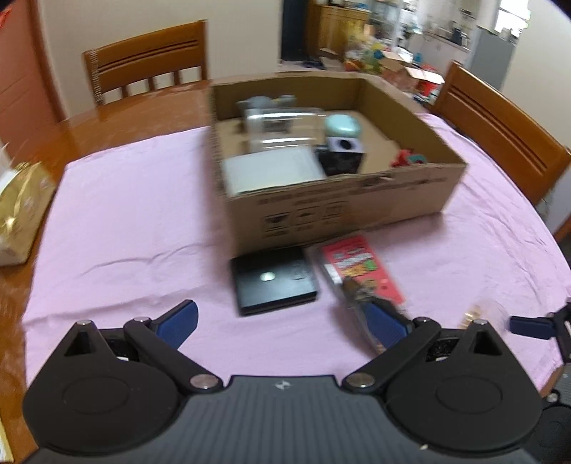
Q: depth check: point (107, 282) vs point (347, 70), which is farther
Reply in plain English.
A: Point (347, 70) is the farther one.
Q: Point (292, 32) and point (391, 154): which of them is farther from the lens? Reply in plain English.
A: That's point (292, 32).
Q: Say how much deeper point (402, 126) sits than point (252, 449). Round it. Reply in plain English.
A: That's about 28 cm.
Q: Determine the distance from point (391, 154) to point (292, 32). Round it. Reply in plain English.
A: They're about 401 cm apart.
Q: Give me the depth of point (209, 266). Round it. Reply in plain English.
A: I'd say 23 cm.
